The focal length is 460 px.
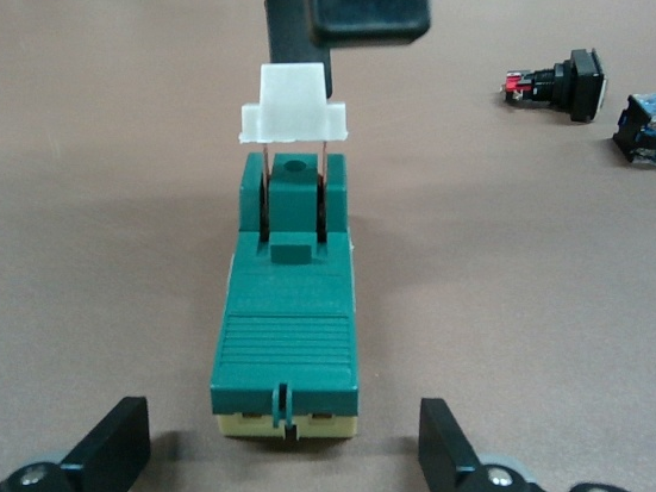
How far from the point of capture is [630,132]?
0.938ft

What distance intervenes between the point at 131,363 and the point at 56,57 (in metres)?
0.371

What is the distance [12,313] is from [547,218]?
25.4cm

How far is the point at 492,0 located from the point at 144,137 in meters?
0.483

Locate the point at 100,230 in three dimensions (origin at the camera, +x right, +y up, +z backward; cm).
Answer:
(-11.5, 0.8, -22.8)

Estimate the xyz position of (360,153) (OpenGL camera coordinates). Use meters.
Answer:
(0.020, 0.058, -0.290)

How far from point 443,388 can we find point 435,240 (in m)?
0.083

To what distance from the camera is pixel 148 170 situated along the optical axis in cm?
27.0

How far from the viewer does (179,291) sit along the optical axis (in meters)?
0.197

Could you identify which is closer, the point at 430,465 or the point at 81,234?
the point at 430,465

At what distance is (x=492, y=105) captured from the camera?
34.5 centimetres

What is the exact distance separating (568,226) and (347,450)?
16.5 cm

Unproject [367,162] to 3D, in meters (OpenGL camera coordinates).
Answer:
(0.024, 0.050, -0.281)

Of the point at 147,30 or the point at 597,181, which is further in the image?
the point at 147,30

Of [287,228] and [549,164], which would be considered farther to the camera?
[549,164]

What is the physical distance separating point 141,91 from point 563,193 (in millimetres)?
309

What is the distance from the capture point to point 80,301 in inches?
7.53

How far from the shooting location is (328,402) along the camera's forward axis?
134mm

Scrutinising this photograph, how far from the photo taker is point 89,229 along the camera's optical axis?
22.8 cm

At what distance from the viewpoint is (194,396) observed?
15.9cm

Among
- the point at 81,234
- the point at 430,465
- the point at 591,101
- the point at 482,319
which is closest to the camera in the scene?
the point at 430,465

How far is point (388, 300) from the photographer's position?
0.641 feet

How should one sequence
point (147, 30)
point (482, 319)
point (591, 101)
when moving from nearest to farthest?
point (482, 319) → point (591, 101) → point (147, 30)
